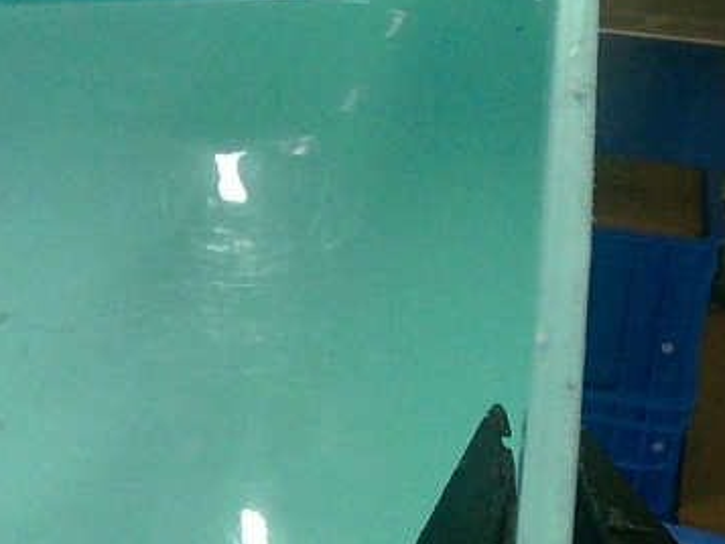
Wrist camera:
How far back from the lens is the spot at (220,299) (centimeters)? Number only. 18.1
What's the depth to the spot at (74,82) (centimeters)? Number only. 20.2
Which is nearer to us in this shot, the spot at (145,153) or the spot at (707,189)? spot at (145,153)
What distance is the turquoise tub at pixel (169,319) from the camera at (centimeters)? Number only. 18.3
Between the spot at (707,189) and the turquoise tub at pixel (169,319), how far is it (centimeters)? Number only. 65.3
